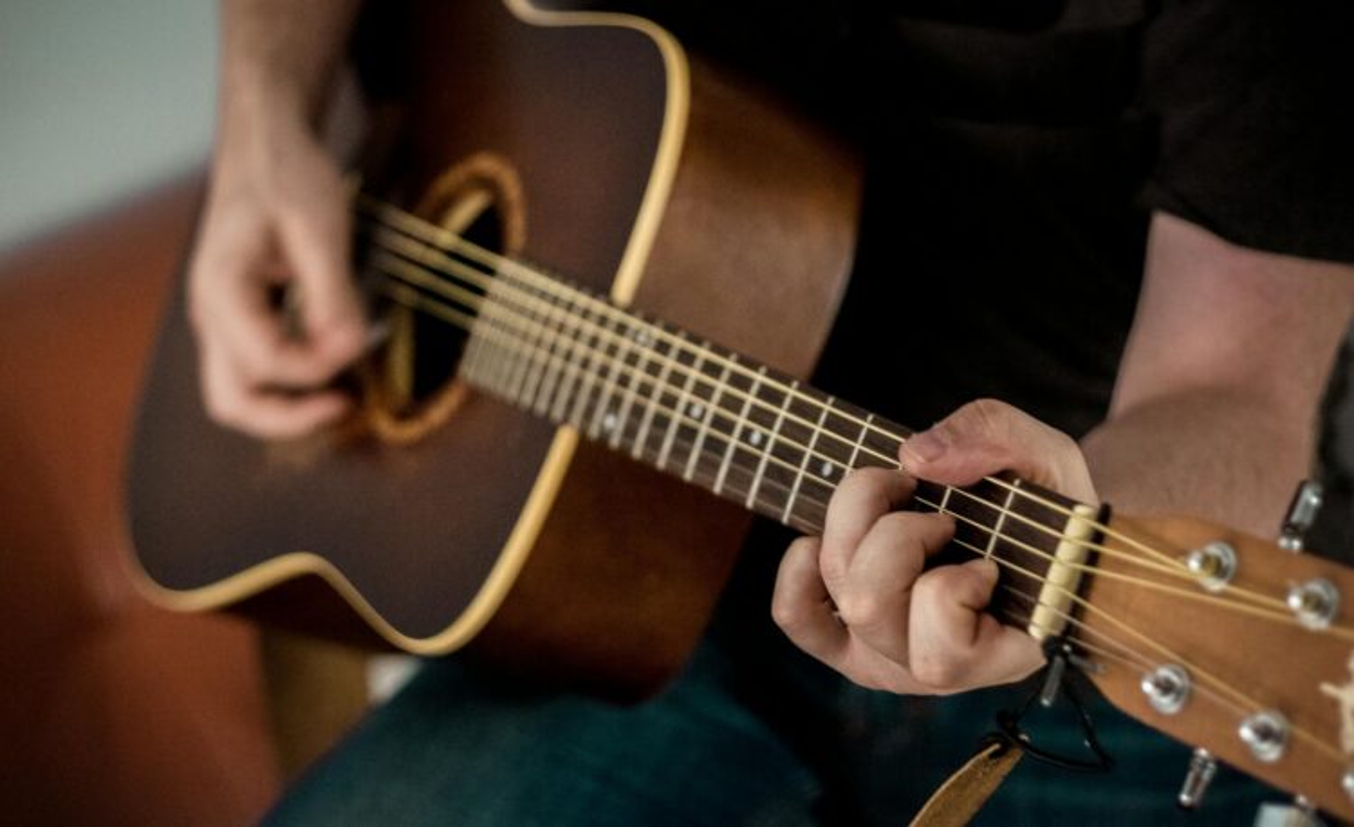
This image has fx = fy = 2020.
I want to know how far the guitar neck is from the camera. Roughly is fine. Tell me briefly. The guitar neck sits 1.0 meters from the camera.
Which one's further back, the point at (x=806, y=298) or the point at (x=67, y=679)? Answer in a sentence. Measured from the camera, the farther of the point at (x=806, y=298) and the point at (x=67, y=679) is the point at (x=67, y=679).
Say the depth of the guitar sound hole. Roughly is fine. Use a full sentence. The distance between the camera and the guitar sound hole comes out to 1.3 meters.
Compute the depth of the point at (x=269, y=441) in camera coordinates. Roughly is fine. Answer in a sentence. The distance between the lens and the point at (x=269, y=441) is 1.5 meters.
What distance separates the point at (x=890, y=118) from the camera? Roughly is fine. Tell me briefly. The point at (x=890, y=118) is at a depth of 1.2 meters.
